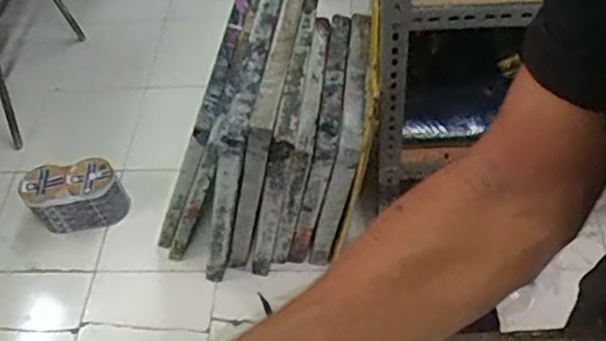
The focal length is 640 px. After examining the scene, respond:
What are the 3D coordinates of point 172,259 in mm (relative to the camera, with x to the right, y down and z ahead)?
(-297, 202, 1472)

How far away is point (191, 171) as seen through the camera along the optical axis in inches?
48.00

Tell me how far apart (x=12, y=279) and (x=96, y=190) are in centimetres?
28.7

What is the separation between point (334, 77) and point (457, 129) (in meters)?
0.256

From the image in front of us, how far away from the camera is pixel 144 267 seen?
1484mm

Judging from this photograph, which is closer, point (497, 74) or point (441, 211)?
point (441, 211)

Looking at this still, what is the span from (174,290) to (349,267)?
117.1 centimetres

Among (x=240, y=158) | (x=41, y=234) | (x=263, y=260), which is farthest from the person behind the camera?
(x=41, y=234)

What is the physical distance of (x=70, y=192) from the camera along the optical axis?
1453 millimetres

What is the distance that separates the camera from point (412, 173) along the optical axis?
1.145 metres

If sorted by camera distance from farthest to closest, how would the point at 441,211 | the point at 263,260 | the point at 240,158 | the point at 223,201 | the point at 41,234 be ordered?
the point at 41,234, the point at 263,260, the point at 223,201, the point at 240,158, the point at 441,211

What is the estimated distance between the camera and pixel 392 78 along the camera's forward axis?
0.962 metres

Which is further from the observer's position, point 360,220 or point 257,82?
point 360,220

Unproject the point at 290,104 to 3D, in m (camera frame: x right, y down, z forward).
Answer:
(-0.022, -0.115, 1.108)

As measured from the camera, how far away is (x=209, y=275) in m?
1.432

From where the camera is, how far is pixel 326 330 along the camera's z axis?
0.337m

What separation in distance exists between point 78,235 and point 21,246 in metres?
0.136

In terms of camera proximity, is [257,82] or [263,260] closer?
[257,82]

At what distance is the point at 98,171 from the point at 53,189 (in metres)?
0.106

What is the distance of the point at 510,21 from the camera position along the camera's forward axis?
34.13 inches

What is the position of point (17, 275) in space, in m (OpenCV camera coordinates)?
(-0.658, 0.242, 1.510)

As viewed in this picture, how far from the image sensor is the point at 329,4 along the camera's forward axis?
83.52 inches

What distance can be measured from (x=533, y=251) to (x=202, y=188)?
0.914m
